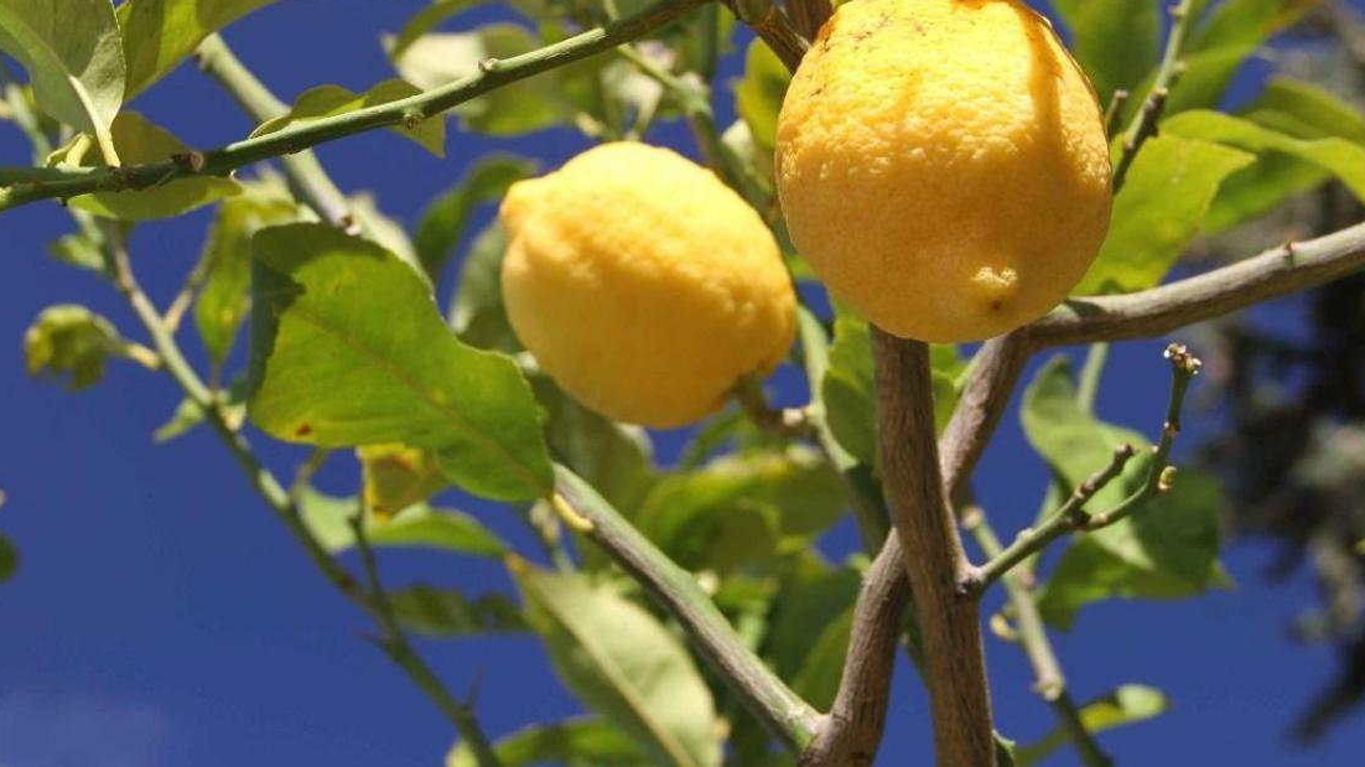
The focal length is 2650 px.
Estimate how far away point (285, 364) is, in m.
0.628
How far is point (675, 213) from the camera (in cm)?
68.1
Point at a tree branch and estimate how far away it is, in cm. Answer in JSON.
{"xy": [322, 125], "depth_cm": 53.0}
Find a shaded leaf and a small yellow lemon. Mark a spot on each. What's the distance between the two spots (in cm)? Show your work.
Shaded leaf: at (382, 364), depth ≈ 64.0 cm
Small yellow lemon: at (943, 161), depth ≈ 51.1 cm
Gap across the image ≈ 13.3 cm
Depth gap = 64.0 − 51.1 = 12.9 cm
Straight-line distance = √(gap across the image² + depth gap²) = √(13.3² + 12.9²) = 18.5 cm
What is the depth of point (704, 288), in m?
0.678
